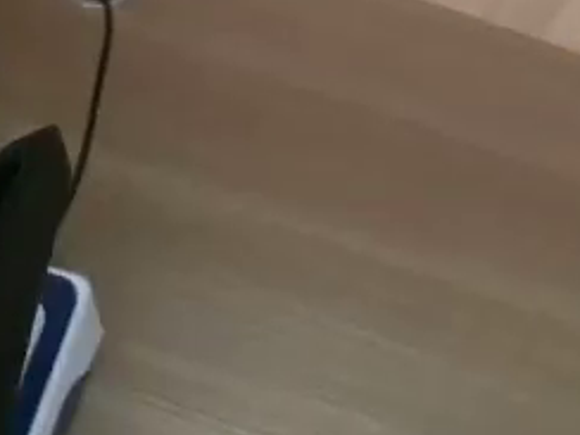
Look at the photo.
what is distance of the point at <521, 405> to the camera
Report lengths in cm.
42.2 cm
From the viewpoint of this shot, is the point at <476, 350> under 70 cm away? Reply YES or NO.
YES
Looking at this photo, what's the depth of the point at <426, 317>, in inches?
17.2 in
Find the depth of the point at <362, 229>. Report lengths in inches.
18.0 in
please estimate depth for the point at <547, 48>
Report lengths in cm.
53.9 cm
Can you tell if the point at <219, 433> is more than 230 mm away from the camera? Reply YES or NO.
YES
